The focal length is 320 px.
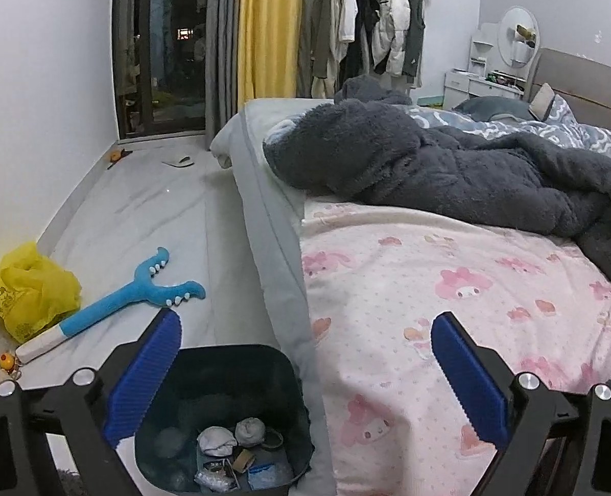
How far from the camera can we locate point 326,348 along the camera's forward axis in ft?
0.979

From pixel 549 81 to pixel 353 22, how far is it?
141.2cm

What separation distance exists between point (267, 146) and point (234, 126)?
0.890 m

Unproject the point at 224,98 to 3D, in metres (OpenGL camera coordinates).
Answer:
(-0.521, 0.952, -1.805)

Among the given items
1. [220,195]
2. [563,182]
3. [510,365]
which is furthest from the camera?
[220,195]

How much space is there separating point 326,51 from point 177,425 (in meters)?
1.959

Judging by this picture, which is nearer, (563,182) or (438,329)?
(438,329)

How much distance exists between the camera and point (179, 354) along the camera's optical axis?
42.6 cm

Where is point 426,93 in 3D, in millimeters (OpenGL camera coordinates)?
(1040, 1303, -2314)

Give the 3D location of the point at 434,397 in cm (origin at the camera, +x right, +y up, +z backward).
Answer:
(10.1, -11.9, -21.4)

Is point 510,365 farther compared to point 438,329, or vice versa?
point 510,365

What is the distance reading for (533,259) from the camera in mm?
379

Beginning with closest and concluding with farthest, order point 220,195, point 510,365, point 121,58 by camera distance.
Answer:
point 510,365, point 220,195, point 121,58

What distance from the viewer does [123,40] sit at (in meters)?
1.641

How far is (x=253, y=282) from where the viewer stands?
97.2cm

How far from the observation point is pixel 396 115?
434 millimetres

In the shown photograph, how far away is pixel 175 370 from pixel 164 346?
406mm

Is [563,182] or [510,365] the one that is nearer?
[510,365]

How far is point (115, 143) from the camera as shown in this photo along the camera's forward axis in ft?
6.258

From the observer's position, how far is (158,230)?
118.2 centimetres

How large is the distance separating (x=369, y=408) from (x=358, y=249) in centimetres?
20.0

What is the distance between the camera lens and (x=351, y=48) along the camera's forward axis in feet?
5.567

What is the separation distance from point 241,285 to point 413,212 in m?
0.654
